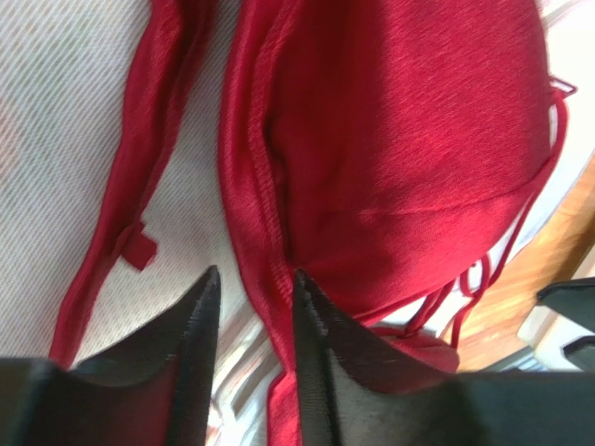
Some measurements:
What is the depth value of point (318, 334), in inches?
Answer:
3.7 inches
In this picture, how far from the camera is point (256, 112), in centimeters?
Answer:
12.2 centimeters
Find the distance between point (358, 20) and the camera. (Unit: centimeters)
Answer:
10.7 centimeters
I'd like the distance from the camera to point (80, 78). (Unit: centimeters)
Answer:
9.7 centimeters
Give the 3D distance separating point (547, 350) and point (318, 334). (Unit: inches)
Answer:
19.4 inches
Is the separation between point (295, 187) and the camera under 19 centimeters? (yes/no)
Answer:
yes
